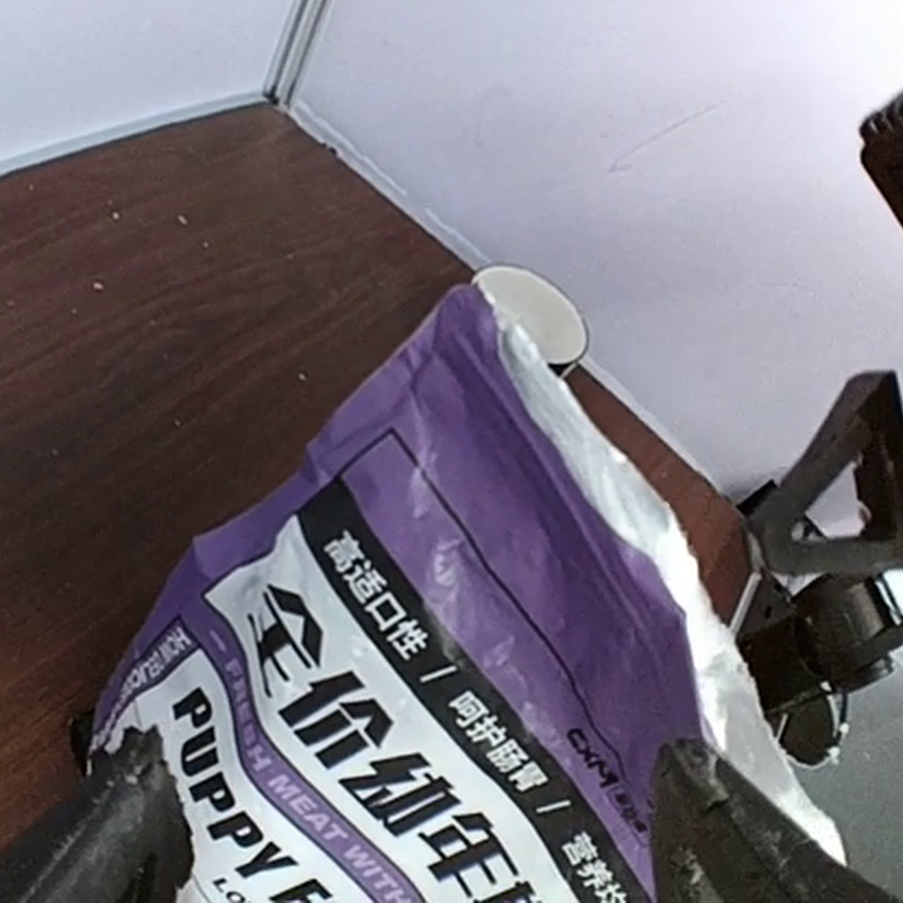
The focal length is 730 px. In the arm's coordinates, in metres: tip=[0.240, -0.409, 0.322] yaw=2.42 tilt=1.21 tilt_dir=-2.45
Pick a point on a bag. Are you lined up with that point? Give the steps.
Bag: pixel (417, 675)
Spot straight below the gripper: (237, 868)
Gap right in the image ≈ 0.028 m
Gap up in the image ≈ 0.046 m
Image right, in the arm's axes = (cos(yaw), sin(yaw)) = (cos(2.42), sin(2.42)) = (-0.751, 0.661)
Image up, in the arm's axes = (-sin(yaw), cos(yaw)) = (-0.661, -0.751)
Move = gap right × image right + gap up × image up = 0.028 × (-0.751, 0.661) + 0.046 × (-0.661, -0.751) = (-0.051, -0.016) m
New position = tip + move = (0.240, -0.409) + (-0.051, -0.016) = (0.189, -0.425) m
Distance to move = √((-0.051)² + (-0.016)²) = 0.053 m
Lined up (within 0.02 m)? 0.053 ≥ 0.02, so no
